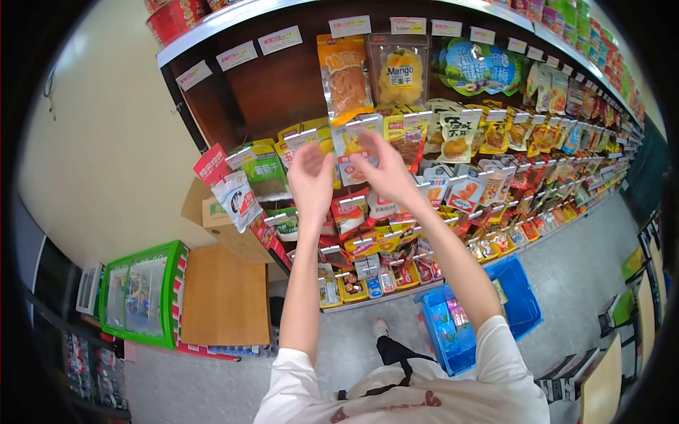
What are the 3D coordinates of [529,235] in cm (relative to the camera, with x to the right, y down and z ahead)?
(154.0, 11.7, 135.0)

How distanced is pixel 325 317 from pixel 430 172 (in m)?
1.228

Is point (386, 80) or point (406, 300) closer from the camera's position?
point (386, 80)

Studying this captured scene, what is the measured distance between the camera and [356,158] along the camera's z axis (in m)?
0.356

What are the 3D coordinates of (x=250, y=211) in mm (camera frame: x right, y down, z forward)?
(-298, -31, 621)

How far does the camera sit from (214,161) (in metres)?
0.482

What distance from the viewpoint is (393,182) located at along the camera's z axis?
33.0cm

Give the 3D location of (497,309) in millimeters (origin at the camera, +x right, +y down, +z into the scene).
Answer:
(262, 154, 287)

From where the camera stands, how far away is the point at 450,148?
63.6cm

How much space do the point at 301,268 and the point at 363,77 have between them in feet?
1.620

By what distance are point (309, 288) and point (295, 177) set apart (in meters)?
0.184

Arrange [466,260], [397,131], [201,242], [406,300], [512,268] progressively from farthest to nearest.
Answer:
1. [406,300]
2. [201,242]
3. [512,268]
4. [397,131]
5. [466,260]

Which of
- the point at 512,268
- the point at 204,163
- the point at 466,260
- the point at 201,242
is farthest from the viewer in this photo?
the point at 201,242

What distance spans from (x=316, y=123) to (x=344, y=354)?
4.431 feet

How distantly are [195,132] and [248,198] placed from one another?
0.264 m

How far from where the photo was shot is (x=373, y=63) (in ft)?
1.459

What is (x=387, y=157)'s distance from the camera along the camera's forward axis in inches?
13.26

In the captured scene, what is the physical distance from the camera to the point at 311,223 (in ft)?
1.081

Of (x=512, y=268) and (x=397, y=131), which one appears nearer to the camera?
(x=397, y=131)

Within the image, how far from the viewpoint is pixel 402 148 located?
0.616m

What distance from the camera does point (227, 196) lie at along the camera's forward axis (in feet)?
1.787

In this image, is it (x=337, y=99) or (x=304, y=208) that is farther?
(x=337, y=99)

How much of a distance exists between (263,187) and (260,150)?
0.164 meters
